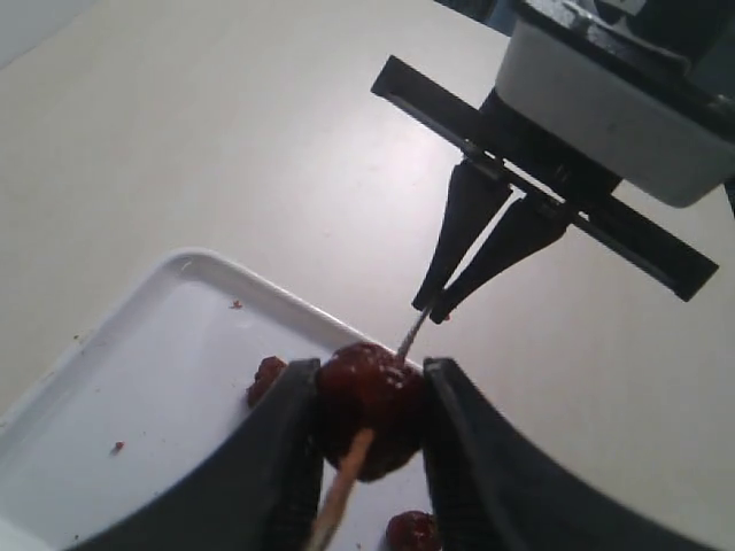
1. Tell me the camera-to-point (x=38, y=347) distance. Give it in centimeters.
30.3
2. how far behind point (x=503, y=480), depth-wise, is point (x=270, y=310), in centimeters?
29.1
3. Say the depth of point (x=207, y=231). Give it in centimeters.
39.1
